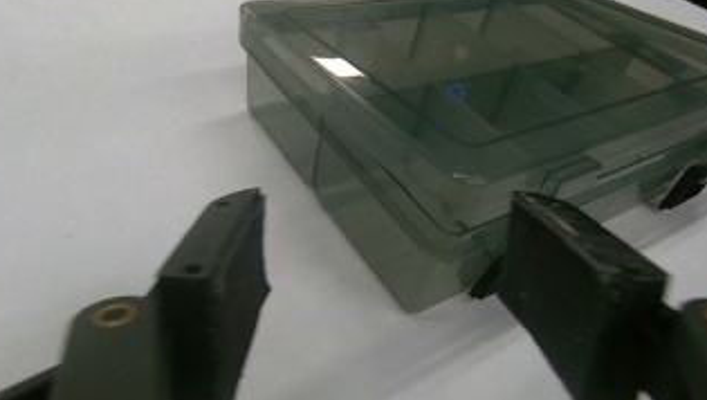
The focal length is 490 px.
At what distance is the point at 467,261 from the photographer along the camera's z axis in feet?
0.47

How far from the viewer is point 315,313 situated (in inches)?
6.09

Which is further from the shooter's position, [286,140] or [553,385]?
[286,140]

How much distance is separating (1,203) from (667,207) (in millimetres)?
270

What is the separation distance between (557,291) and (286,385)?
8.5cm

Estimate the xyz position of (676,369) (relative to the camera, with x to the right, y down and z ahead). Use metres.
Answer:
(0.042, 0.022, 0.063)

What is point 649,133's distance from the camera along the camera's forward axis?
6.71 inches

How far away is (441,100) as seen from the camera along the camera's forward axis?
0.606 ft

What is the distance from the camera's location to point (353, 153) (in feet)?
0.51

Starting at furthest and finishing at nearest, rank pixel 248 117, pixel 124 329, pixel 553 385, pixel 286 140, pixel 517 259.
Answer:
pixel 248 117, pixel 286 140, pixel 553 385, pixel 517 259, pixel 124 329

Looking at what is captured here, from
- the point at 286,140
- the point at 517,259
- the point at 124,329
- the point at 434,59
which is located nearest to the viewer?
the point at 124,329

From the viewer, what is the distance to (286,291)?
0.16 metres

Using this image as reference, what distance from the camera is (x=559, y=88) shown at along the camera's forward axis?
0.787ft

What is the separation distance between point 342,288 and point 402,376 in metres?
0.04

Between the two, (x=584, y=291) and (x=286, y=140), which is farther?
(x=286, y=140)

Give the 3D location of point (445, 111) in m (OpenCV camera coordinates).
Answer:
(0.034, -0.033, 0.183)

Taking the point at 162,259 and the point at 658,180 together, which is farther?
the point at 658,180

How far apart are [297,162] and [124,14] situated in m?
0.16

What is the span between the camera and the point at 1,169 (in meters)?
0.17

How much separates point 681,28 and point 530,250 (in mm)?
234

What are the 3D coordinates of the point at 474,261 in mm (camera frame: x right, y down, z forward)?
(36, 19, 148)

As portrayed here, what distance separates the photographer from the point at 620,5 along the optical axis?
0.908 ft
